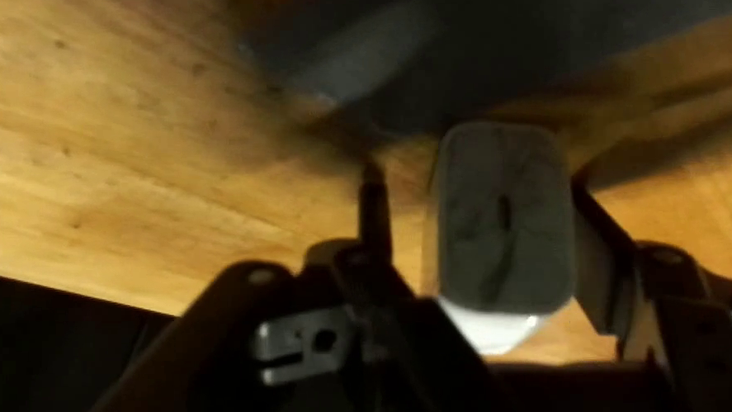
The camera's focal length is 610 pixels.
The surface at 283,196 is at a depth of 17.6 centimetres.
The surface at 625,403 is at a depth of 8.6 centimetres.
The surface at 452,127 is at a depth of 13.3 centimetres.
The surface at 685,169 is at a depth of 14.8 centimetres.
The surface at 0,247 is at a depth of 23.2 centimetres.
